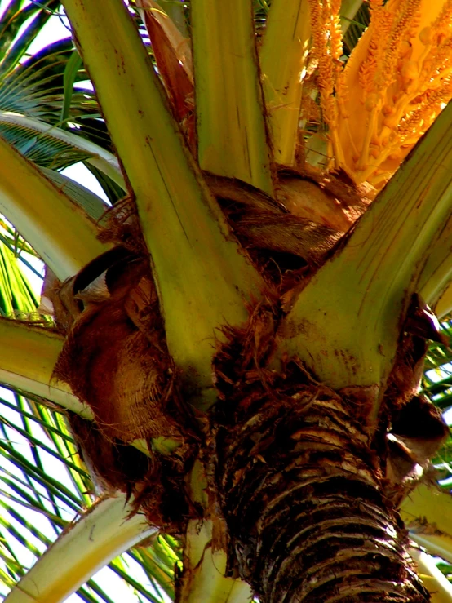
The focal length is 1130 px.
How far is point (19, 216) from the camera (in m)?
2.155
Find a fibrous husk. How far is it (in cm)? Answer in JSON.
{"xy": [120, 351], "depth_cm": 194.7}
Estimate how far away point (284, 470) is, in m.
1.701
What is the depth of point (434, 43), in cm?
224.7
